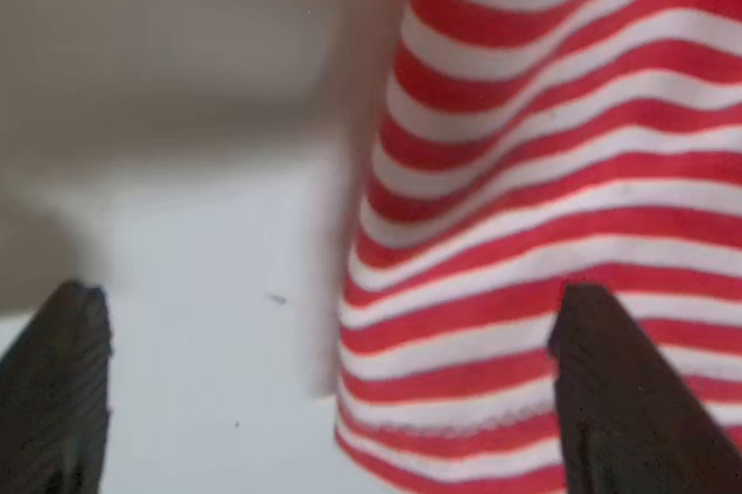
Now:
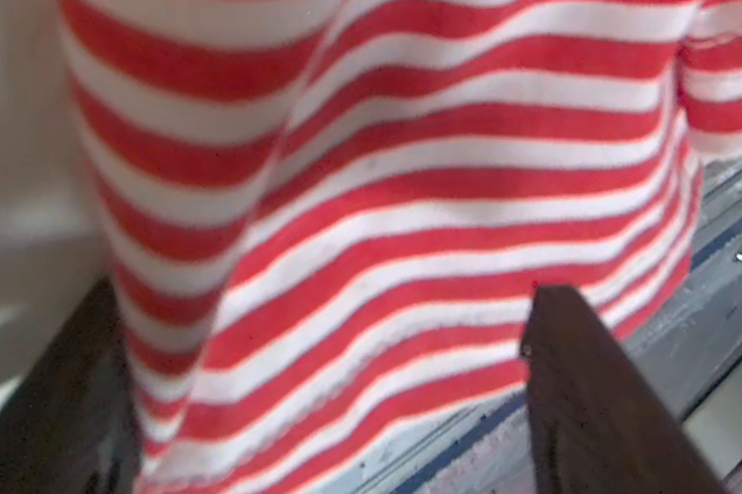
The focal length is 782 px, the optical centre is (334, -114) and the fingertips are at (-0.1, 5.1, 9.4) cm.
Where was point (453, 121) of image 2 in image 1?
[708, 164]
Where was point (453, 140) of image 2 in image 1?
[707, 183]
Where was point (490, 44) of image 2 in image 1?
out of view
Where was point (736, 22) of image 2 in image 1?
out of view
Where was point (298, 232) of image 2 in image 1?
[539, 235]
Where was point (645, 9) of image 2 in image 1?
out of view
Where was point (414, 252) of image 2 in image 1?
[660, 286]
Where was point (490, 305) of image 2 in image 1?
[728, 359]
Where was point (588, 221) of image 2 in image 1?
out of view
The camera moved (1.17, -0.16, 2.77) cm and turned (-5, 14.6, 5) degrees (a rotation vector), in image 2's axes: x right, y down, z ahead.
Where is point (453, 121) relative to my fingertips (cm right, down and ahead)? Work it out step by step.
Same point in image 1: (708, 164)
Lens distortion: small, but non-square pixels can throw off triangulation
Estimated depth ≈ 10.7 cm
Right of the camera ≈ 1.6 cm
Down from the camera ≈ 3.0 cm
From the fingertips = (right, down, depth) - fingertips = (1.6, 3.0, 10.7) - (-0.1, 5.1, 9.4) = (1.7, -2.1, 1.3) cm
Between the fingers? no
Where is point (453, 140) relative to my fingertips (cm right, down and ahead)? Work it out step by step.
Same point in image 1: (707, 183)
Lens distortion: small, but non-square pixels can throw off triangulation
Estimated depth ≈ 10.8 cm
Right of the camera ≈ 1.6 cm
Down from the camera ≈ 3.3 cm
From the fingertips = (right, down, depth) - fingertips = (1.6, 3.3, 10.8) - (-0.1, 5.1, 9.4) = (1.7, -1.8, 1.4) cm
Between the fingers? no
